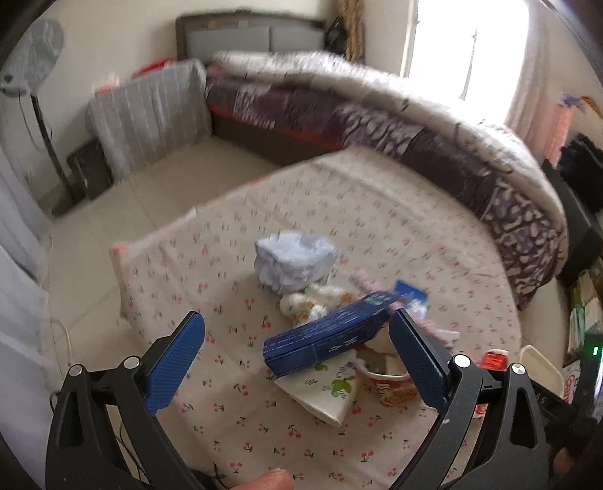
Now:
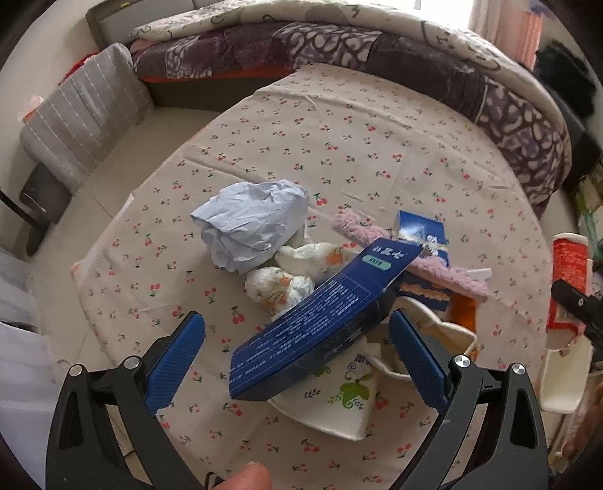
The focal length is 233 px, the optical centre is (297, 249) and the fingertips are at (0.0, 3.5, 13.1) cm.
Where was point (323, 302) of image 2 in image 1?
[334, 318]
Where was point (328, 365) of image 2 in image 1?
[326, 365]
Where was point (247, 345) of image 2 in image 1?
[276, 336]
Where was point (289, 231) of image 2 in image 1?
[319, 275]
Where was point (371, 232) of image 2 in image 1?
[374, 286]
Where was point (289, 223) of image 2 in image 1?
[321, 269]
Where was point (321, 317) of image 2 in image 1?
[332, 324]
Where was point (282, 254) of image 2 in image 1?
[310, 289]
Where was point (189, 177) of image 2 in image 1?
[248, 215]
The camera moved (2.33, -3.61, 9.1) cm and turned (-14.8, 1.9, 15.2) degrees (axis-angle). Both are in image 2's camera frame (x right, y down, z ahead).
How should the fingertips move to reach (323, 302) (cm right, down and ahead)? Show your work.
In image 1: (334, 318)
Lens distortion: small
Without the rotation = (334, 318) rotated by (14.8, -1.9, -15.2) degrees = (333, 246)
Parallax in y = 246 - 302 = -56 px
Pixels from centre = 246 - 249 = -3 px
Depth = (focal length * move down - pixels from centre * move ahead) / parallax = (233 * (-3.61) - (-3) * 9.1) / (-56) = (-841.13 - (-27.3)) / (-56) = -813.83 / (-56) = 14.5 cm
Right of the camera = (x - centre x) * depth / focal length = (323 - 297) * 14.5 / 233 = 1.6 cm
Down from the camera = (y - centre y) * depth / focal length = (302 - 249) * 14.5 / 233 = 3.3 cm
From the fingertips = (right, down, depth) - fingertips = (1.6, 3.3, 14.5) - (0.0, 3.5, 13.1) = (1.6, -0.2, 1.4) cm
Between the fingers? maybe
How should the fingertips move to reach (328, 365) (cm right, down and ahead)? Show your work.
In image 1: (326, 365)
Lens distortion: small
Without the rotation = (326, 365) rotated by (14.8, -1.9, -15.2) degrees = (335, 288)
Parallax in y = 288 - 365 = -77 px
Pixels from centre = 288 - 249 = 39 px
Depth = (focal length * move down - pixels from centre * move ahead) / parallax = (233 * (-3.61) - 39 * 9.1) / (-77) = (-841.13 - 354.9) / (-77) = -1196.03 / (-77) = 15.5 cm
Right of the camera ~ 2.3 cm
Down from the camera ~ 8.5 cm
From the fingertips = (right, down, depth) - fingertips = (2.3, 8.5, 15.5) - (0.0, 3.5, 13.1) = (2.3, 5.0, 2.4) cm
Between the fingers? no
